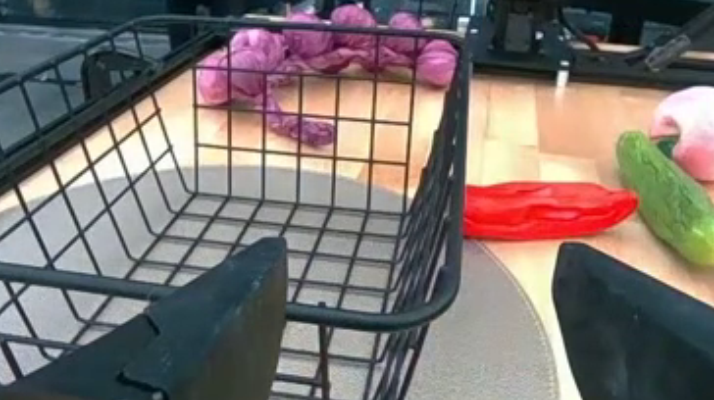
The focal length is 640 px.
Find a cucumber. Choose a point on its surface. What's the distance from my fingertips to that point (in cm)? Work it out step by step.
Where the fingertips would meet: at (425, 267), depth ≈ 11.0 cm
Cucumber: at (681, 214), depth ≈ 42.6 cm
Forward = object depth - fingertip depth = 42.6 - 11.0 = 31.6 cm
Right of the fingertips ≈ 20.2 cm
Down from the fingertips ≈ 2.0 cm
Straight-line distance = sqrt(forward^2 + right^2 + down^2) = sqrt(31.6^2 + 20.2^2 + 2.0^2) = 37.6 cm
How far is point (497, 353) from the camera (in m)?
0.342
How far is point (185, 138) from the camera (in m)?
0.580
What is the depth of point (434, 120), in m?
0.646
